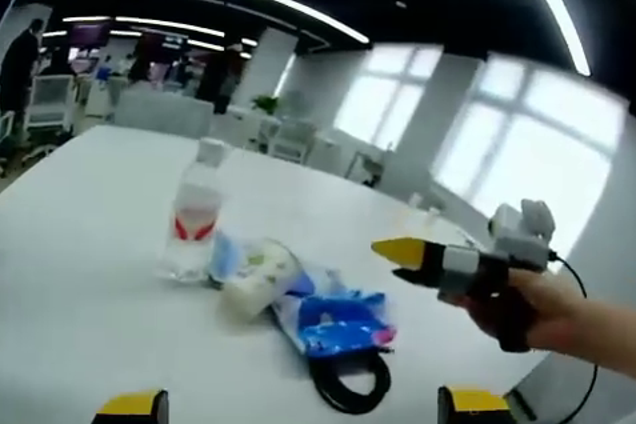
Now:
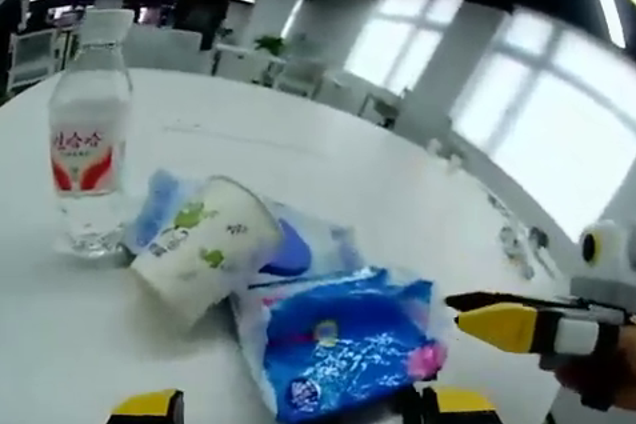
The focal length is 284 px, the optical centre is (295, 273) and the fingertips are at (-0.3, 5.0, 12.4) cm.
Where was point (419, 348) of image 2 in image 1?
[379, 330]
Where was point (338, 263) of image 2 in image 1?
[330, 289]
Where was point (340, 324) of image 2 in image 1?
[334, 315]
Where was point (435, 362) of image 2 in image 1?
[388, 336]
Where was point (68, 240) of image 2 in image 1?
[169, 270]
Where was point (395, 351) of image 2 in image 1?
[365, 330]
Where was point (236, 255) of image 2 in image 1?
[281, 280]
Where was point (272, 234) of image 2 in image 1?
[297, 270]
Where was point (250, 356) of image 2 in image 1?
[289, 331]
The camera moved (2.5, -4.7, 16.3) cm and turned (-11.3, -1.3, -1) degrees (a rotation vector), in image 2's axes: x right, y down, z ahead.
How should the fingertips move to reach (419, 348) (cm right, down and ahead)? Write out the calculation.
Match in image 1: (379, 330)
Lens distortion: noticeable, but triangulation still works here
With the camera's turn undone = (379, 330) rotated by (11.3, 1.3, 1) degrees = (384, 275)
Disparity in y = 275 − 348 = -73 px
Pixels from centre = 275 − 273 = 2 px
Depth = (focal length × move down − pixels from centre × move ahead) ÷ disparity = (284 × (-4.7) − 2 × 16.3) ÷ (-73) = (-1334.8 − 32.6) ÷ (-73) = -1367.4 ÷ (-73) = 18.7 cm
Right of the camera ≈ 8.9 cm
Down from the camera ≈ 5.5 cm
From the fingertips = (right, down, depth) − fingertips = (8.9, 5.5, 18.7) − (-0.3, 5.0, 12.4) = (9.2, 0.5, 6.3) cm
Would the fingertips close on that exact spot? no
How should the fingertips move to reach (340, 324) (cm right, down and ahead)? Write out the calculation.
Match in image 1: (334, 315)
Lens distortion: small
With the camera's turn undone = (334, 315) rotated by (11.3, 1.3, 1) degrees = (340, 259)
Disparity in y = 259 − 324 = -65 px
Pixels from centre = 259 − 273 = -14 px
Depth = (focal length × move down − pixels from centre × move ahead) ÷ disparity = (284 × (-4.7) − (-14) × 16.3) ÷ (-65) = (-1334.8 − (-228.2)) ÷ (-65) = -1106.6 ÷ (-65) = 17.0 cm
Right of the camera = (x − centre x) × depth ÷ focal length = (340 − 295) × 17.0 ÷ 284 = 2.7 cm
Down from the camera = (y − centre y) × depth ÷ focal length = (324 − 273) × 17.0 ÷ 284 = 3.1 cm
From the fingertips = (right, down, depth) − fingertips = (2.7, 3.1, 17.0) − (-0.3, 5.0, 12.4) = (3.0, -1.9, 4.6) cm
Would the fingertips close on that exact spot? no
